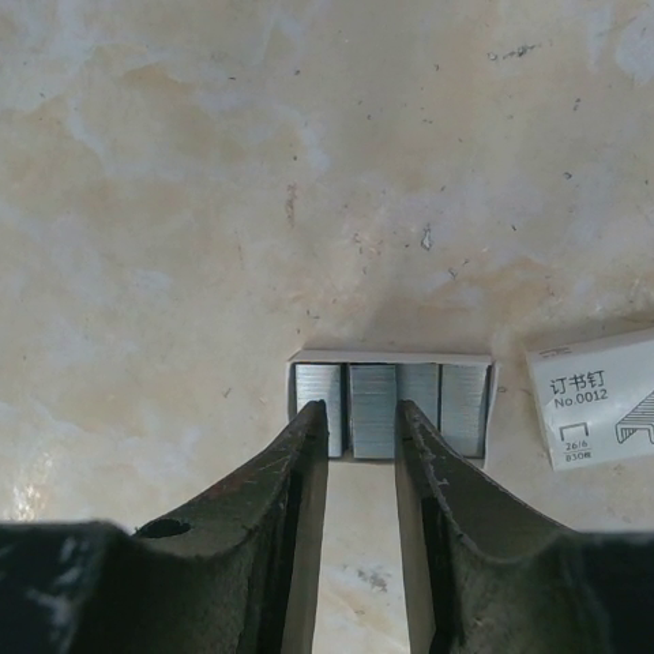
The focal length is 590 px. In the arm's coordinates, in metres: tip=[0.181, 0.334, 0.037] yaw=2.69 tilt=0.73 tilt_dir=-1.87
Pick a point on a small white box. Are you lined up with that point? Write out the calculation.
Small white box: at (650, 391)
Where the gripper would land if it went straight down: (369, 396)
Error right in the picture: about 0.072 m
Error up in the picture: about 0.006 m
Picture right, in the arm's axes = (cos(yaw), sin(yaw)) = (cos(2.69), sin(2.69)) = (-0.900, 0.436)
Picture up, in the arm's axes = (-sin(yaw), cos(yaw)) = (-0.436, -0.900)
Move = error right * picture right + error up * picture up = 0.072 * (-0.900, 0.436) + 0.006 * (-0.436, -0.900) = (-0.067, 0.026) m
Target = tip + move = (0.181, 0.334) + (-0.067, 0.026) = (0.114, 0.360) m
Length of the move = sqrt((-0.067)^2 + 0.026^2) = 0.072 m
Lined up (within 0.02 m)? 0.072 >= 0.02, so no
